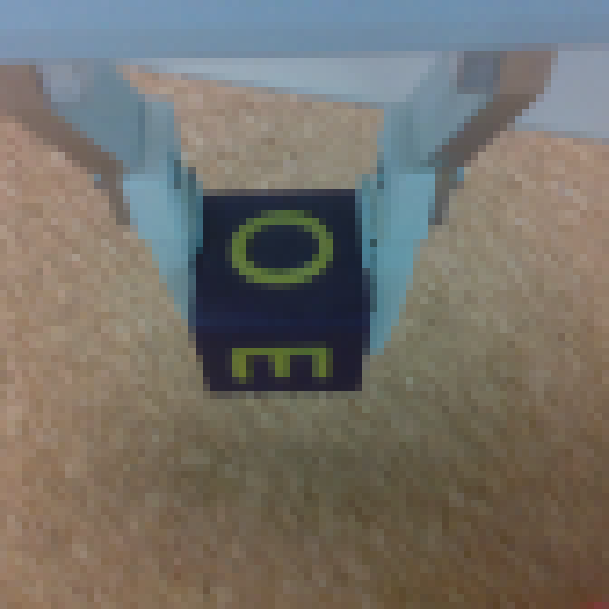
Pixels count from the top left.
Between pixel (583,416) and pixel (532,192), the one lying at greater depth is pixel (532,192).
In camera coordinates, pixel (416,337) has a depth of 29.0 centimeters.
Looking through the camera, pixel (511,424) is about 27.2 centimeters away.
